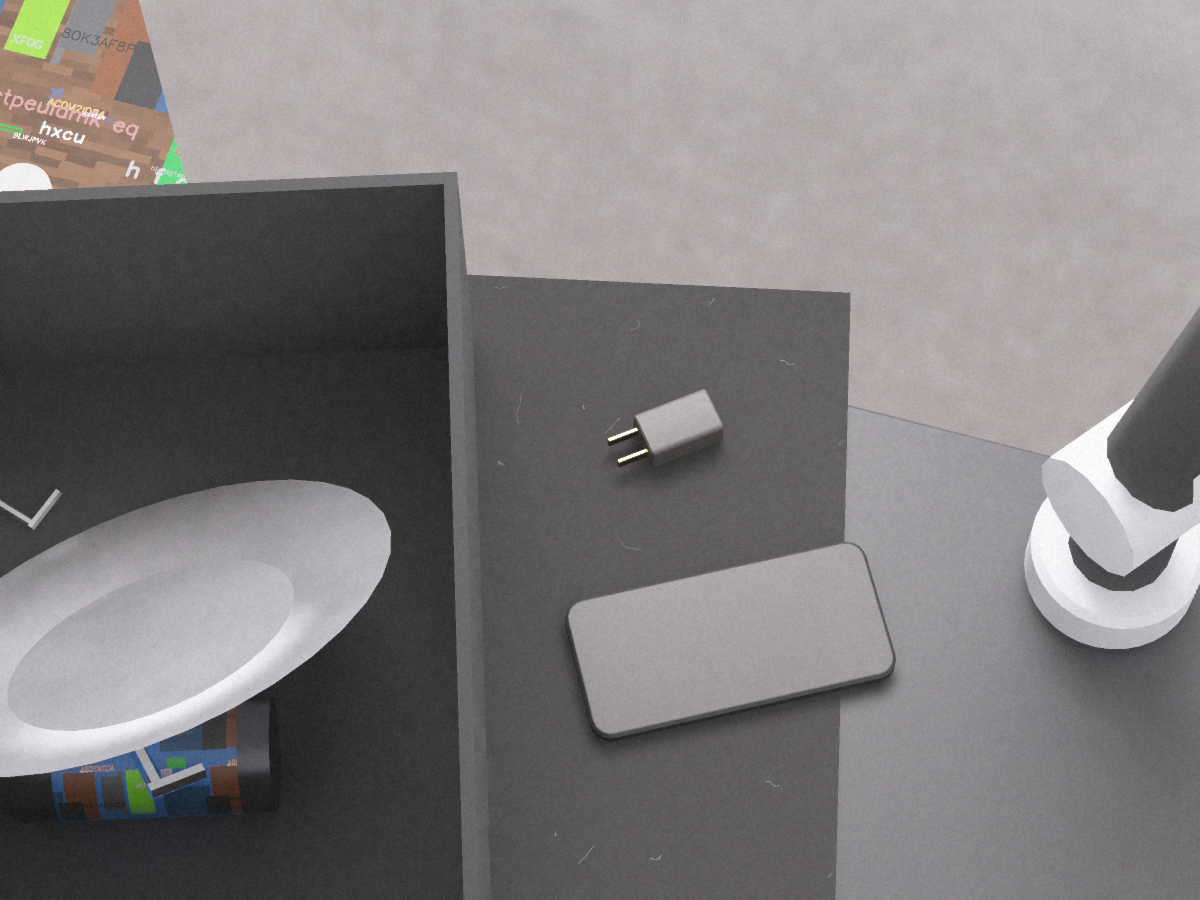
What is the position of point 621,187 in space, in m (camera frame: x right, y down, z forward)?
(0.014, -0.175, 2.020)

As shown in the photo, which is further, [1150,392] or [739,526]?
[739,526]

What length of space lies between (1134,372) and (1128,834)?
2.142 ft

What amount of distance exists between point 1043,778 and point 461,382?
34.9 centimetres

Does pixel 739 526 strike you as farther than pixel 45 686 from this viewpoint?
Yes

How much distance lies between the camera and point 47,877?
4.720 feet

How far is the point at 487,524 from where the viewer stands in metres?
1.517

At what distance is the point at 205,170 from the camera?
2169mm

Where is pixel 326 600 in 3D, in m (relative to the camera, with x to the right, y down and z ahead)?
(-0.124, 0.068, 1.377)

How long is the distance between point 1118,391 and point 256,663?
899 millimetres

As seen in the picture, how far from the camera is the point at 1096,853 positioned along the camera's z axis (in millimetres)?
1445

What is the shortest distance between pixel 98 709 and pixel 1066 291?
2.748 ft

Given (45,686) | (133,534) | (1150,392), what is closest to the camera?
(1150,392)

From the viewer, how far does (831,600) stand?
1.490 meters

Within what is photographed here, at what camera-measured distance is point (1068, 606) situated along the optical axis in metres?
1.464

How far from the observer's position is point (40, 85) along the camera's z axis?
8.623ft

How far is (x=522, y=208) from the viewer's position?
2.085 metres
